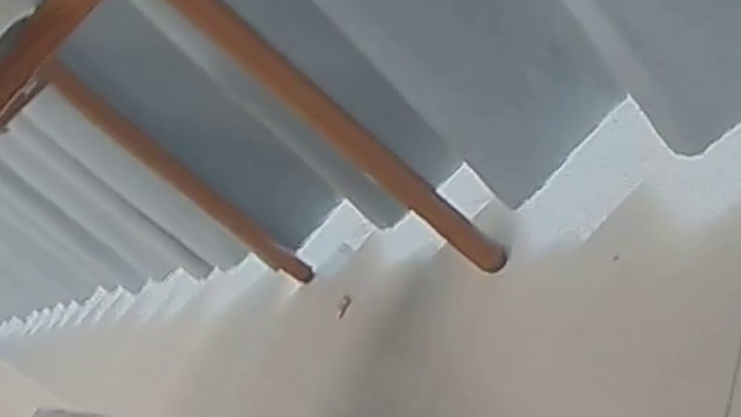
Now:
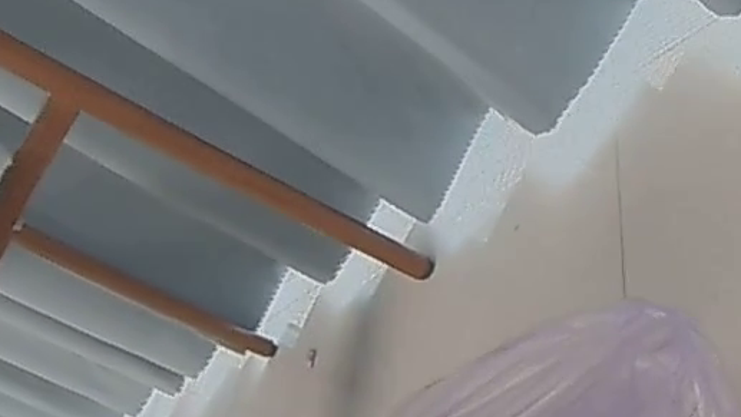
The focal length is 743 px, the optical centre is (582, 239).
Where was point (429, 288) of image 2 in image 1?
[492, 285]
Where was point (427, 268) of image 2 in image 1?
[497, 260]
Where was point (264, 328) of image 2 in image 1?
[305, 251]
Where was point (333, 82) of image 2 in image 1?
[445, 13]
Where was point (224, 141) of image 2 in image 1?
[299, 44]
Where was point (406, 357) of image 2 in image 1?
[448, 348]
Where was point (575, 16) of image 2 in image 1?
out of view
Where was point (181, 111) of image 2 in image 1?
out of view
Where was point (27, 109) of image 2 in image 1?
out of view
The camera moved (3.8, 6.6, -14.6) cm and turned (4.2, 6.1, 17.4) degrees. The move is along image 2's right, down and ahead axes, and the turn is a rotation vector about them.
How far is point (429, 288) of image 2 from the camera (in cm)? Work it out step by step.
Same point in image 1: (492, 285)
Lens distortion: small
Corrected for the turn = (492, 285) rotated by (-4.2, -6.1, -17.4) degrees = (437, 378)
Disparity in y = 378 - 288 = 90 px
Pixels from centre = 378 - 239 = 139 px
Depth = (focal length * move down - pixels from centre * move ahead) / disparity = (743 * 6.6 - 139 * (-14.6)) / 90 = (4903.8 - (-2029.4)) / 90 = 6933.2 / 90 = 77.0 cm
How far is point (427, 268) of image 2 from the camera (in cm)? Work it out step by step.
Same point in image 1: (497, 260)
Lens distortion: small
Corrected for the turn = (497, 260) rotated by (-4.2, -6.1, -17.4) degrees = (435, 352)
Disparity in y = 352 - 268 = 84 px
Pixels from centre = 352 - 239 = 113 px
Depth = (focal length * move down - pixels from centre * move ahead) / disparity = (743 * 6.6 - 113 * (-14.6)) / 84 = (4903.8 - (-1649.8)) / 84 = 6553.6 / 84 = 78.0 cm
